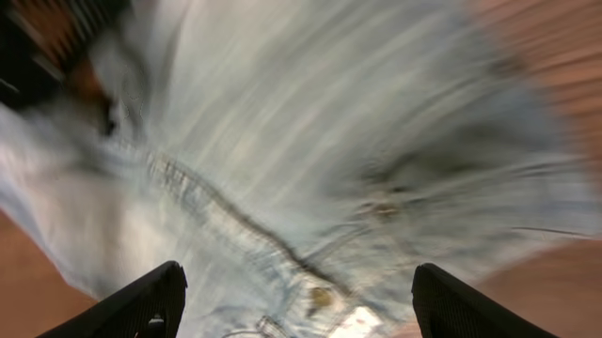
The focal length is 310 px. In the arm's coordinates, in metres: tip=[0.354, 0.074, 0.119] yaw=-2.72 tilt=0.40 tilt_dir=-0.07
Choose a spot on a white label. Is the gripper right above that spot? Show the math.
White label: at (362, 320)
Going straight down, the gripper lands at: (364, 175)
Gap right in the image: about 0.005 m
Gap up in the image: about -0.117 m
Image right, in the arm's axes = (cos(yaw), sin(yaw)) = (cos(-2.72), sin(-2.72)) = (-0.912, -0.409)
Image up, in the arm's axes = (-sin(yaw), cos(yaw)) = (0.409, -0.912)
Move = gap right * image right + gap up * image up = 0.005 * (-0.912, -0.409) + (-0.117) * (0.409, -0.912) = (-0.052, 0.105) m
Goal = tip + move = (0.354, 0.074) + (-0.052, 0.105) = (0.302, 0.179) m
Length of the move = sqrt((-0.052)^2 + 0.105^2) = 0.117 m
Lined up (within 0.02 m)? 0.117 >= 0.02, so no
